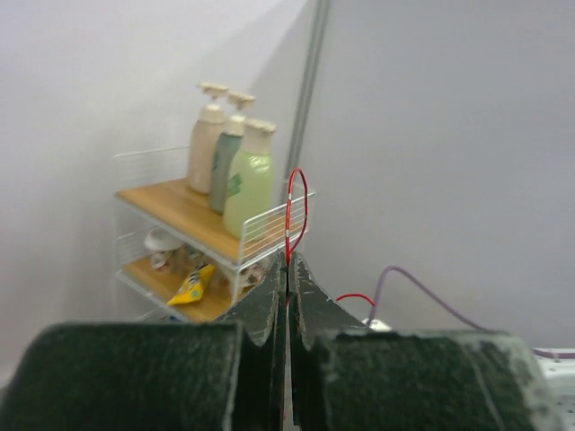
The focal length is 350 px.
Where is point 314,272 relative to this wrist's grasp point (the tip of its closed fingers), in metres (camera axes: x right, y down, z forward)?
(0.074, 0.166, 1.013)

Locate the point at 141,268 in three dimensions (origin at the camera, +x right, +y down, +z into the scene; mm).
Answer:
(-303, 105, 700)

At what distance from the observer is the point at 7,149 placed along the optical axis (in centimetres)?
57.5

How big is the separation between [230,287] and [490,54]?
718 millimetres

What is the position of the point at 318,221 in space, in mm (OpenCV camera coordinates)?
(80, 16, 1112)

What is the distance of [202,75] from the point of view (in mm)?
785

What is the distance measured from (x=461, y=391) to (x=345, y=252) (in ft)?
3.450

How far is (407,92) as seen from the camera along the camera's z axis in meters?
0.856

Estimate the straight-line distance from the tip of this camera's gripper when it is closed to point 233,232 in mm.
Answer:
423

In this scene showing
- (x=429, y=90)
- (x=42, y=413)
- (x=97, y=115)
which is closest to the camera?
(x=42, y=413)

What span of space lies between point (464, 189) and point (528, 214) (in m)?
0.140

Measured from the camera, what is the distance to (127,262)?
730mm

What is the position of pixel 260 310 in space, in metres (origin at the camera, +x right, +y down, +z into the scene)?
(-0.008, 0.023, 0.087)

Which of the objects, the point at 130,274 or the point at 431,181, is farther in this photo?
the point at 431,181

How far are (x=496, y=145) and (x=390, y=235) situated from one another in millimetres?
339

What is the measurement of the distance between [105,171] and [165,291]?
0.277 m

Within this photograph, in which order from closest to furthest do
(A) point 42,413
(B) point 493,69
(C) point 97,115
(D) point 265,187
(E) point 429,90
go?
(A) point 42,413, (D) point 265,187, (C) point 97,115, (B) point 493,69, (E) point 429,90

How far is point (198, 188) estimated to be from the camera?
0.687 metres

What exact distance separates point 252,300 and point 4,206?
0.707 metres

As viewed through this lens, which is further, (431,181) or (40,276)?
(431,181)

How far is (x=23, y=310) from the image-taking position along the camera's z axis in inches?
27.11

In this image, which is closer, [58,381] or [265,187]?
[58,381]

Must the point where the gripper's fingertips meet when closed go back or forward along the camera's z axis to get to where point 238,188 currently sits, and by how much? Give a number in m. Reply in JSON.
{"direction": "forward", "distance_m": 0.382}

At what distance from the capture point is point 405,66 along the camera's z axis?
0.846m

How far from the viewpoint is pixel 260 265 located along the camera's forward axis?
2.348 ft

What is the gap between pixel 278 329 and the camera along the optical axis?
0.242ft

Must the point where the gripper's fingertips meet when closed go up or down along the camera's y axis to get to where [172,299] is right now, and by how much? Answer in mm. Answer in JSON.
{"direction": "down", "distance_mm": 128}
